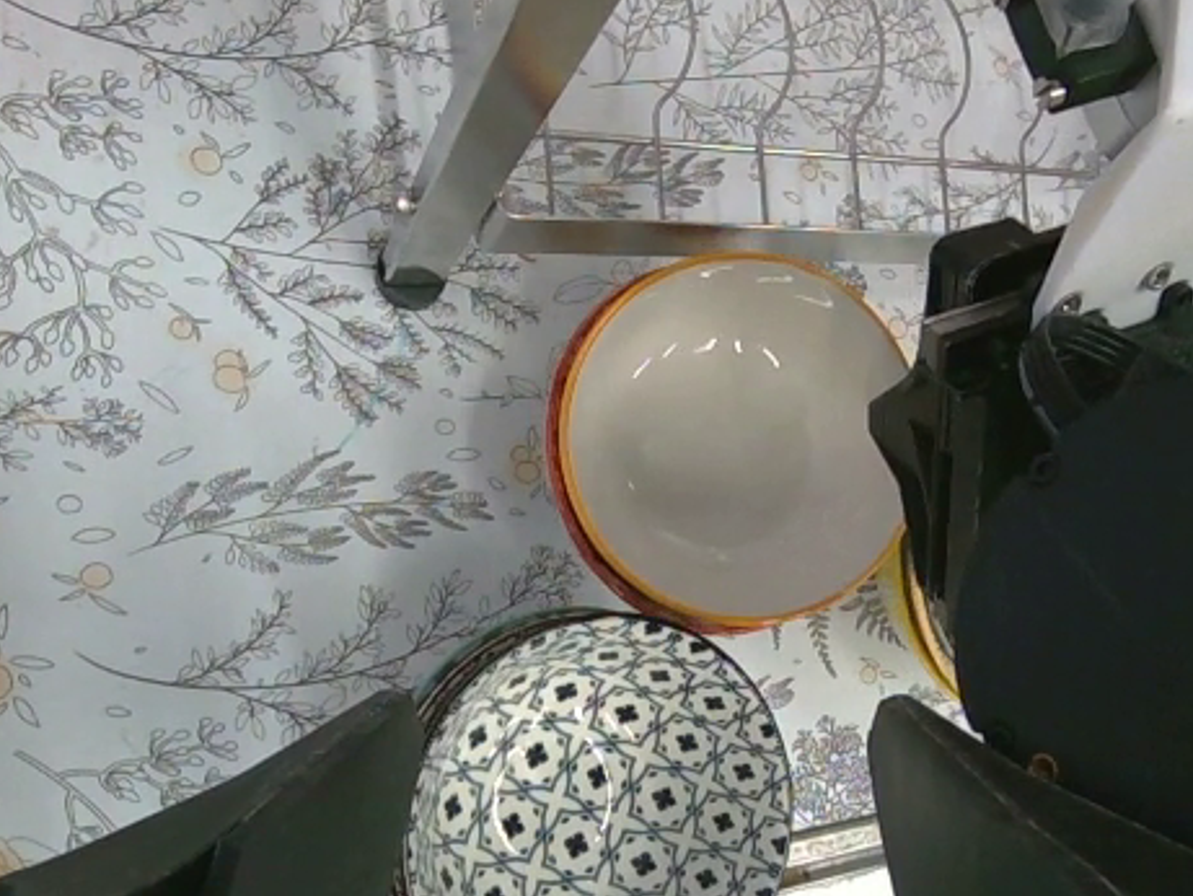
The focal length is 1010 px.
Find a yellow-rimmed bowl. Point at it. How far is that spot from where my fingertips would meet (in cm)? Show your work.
Where the fingertips would meet: at (639, 716), depth ≈ 14.9 cm
Yellow-rimmed bowl: at (720, 470), depth ≈ 36.6 cm
Forward = object depth - fingertip depth = 36.6 - 14.9 = 21.7 cm
Right of the fingertips ≈ 2.4 cm
Down from the fingertips ≈ -6.2 cm
Straight-line distance = √(forward² + right² + down²) = √(21.7² + 2.4² + (-6.2)²) = 22.7 cm
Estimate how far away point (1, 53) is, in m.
0.294
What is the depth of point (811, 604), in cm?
31.4
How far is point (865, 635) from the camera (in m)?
0.405
